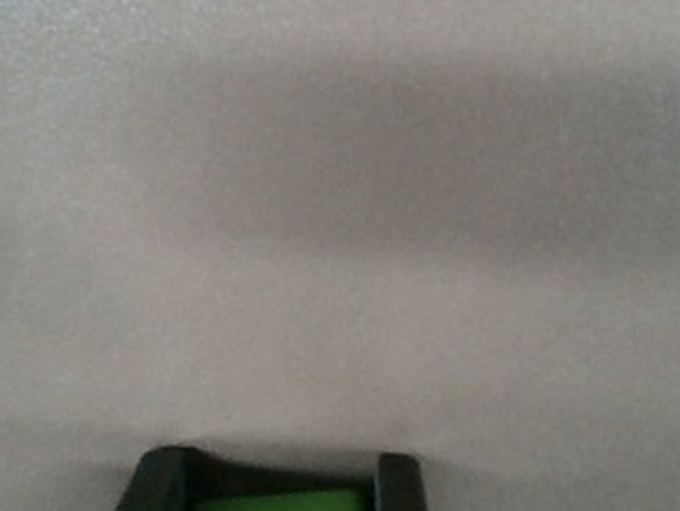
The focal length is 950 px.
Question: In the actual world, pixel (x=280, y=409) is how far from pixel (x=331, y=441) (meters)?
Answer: 0.010

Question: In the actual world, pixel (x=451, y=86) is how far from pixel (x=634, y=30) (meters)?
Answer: 0.029

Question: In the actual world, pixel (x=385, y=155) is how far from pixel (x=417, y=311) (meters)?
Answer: 0.026

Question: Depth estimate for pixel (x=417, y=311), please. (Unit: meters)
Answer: 0.154

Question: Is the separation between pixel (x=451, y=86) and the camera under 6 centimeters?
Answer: no

